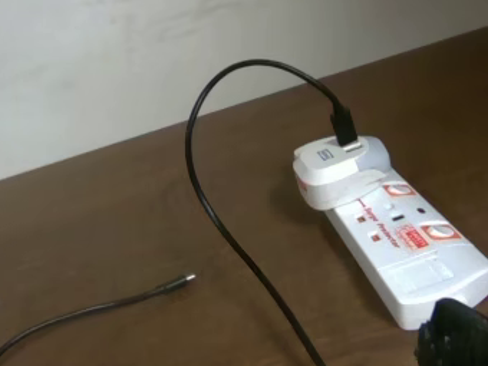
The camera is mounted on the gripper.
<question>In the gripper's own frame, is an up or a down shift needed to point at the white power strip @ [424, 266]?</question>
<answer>Down</answer>
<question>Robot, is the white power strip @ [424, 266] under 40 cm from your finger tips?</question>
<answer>Yes</answer>
